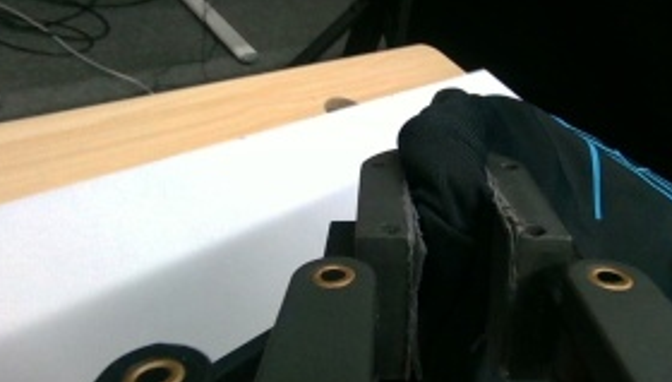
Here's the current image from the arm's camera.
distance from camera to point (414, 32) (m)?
Depth: 1.590 m.
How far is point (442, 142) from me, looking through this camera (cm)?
It's roughly 10.0 cm from the lens.
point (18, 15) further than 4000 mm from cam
No.
